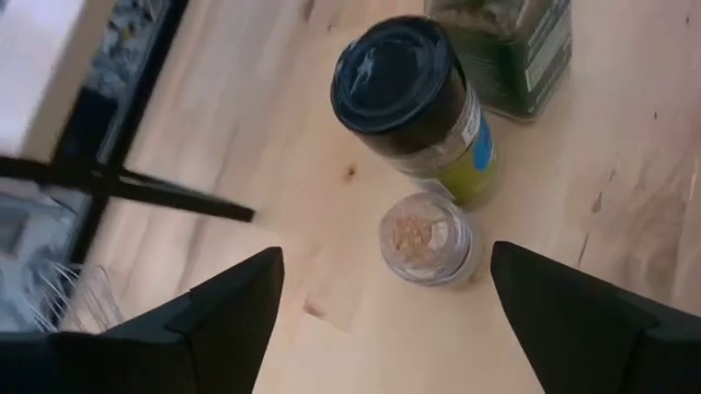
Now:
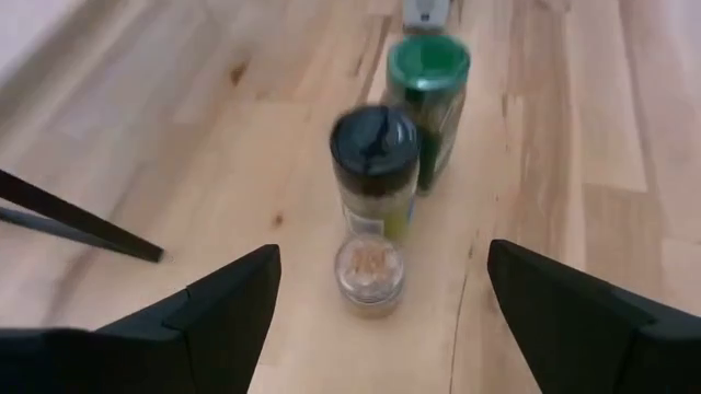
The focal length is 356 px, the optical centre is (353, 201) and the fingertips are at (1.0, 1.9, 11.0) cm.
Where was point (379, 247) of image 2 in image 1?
[426, 216]
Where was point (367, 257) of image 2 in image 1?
[411, 230]
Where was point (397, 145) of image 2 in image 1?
[417, 79]
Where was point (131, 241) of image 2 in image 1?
[228, 208]
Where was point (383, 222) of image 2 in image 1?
[439, 180]
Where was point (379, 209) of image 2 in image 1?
[424, 167]
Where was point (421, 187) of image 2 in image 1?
[516, 116]
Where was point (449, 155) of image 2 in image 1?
[567, 58]
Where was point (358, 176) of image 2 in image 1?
[372, 135]
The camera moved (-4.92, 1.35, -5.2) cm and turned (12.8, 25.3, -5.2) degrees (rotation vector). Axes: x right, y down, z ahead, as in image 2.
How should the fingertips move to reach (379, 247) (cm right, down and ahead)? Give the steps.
In image 1: (426, 216)
Lens distortion: small
With the camera's turn undone = (426, 216) rotated by (-12.8, -25.3, 5.2) degrees = (260, 299)
Parallax in x = 260 - 379 = -119 px
Pixels from centre = 260 - 353 = -93 px
Depth = (focal length * move right - pixels from centre * move ahead) / parallax = (356 * (-4.92) - (-93) * (-5.2)) / (-119) = (-1751.52 - 483.6) / (-119) = -2235.12 / (-119) = 18.8 cm
Right of the camera = (x - centre x) * depth / focal length = (379 - 353) * 18.8 / 356 = 1.4 cm
Down from the camera = (y - centre y) * depth / focal length = (247 - 201) * 18.8 / 356 = 2.4 cm
From the fingertips = (right, down, depth) - fingertips = (1.4, 2.4, 18.8) - (1.0, 1.9, 11.0) = (0.4, 0.5, 7.8) cm
Between the fingers? no
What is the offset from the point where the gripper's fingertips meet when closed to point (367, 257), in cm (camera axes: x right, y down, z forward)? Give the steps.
In image 1: (411, 230)
Lens distortion: small
With the camera's turn undone = (411, 230) rotated by (-12.8, -25.3, 5.2) degrees = (242, 314)
Parallax in x = 242 - 367 = -125 px
Pixels from centre = 242 - 353 = -111 px
Depth = (focal length * move right - pixels from centre * move ahead) / parallax = (356 * (-4.92) - (-111) * (-5.2)) / (-125) = (-1751.52 - 577.2) / (-125) = -2328.72 / (-125) = 18.6 cm
Right of the camera = (x - centre x) * depth / focal length = (367 - 353) * 18.6 / 356 = 0.7 cm
Down from the camera = (y - centre y) * depth / focal length = (257 - 201) * 18.6 / 356 = 2.9 cm
From the fingertips = (right, down, depth) - fingertips = (0.7, 2.9, 18.6) - (1.0, 1.9, 11.0) = (-0.3, 1.0, 7.6) cm
Between the fingers? no
